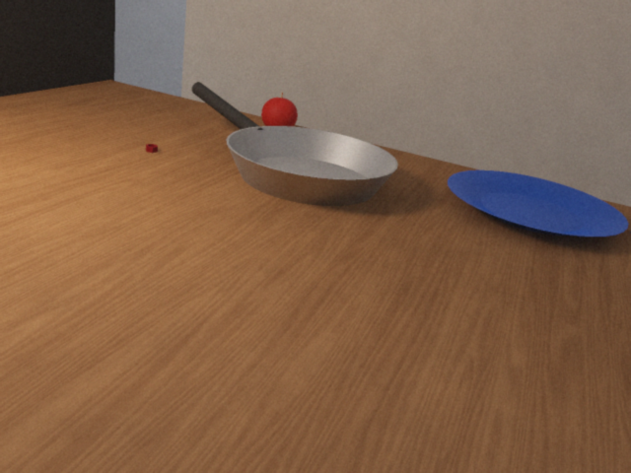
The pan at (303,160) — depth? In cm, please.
94.5
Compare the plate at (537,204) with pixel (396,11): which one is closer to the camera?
plate at (537,204)
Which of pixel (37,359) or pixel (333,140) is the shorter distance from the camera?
pixel (37,359)
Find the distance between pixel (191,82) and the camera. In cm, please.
155.6
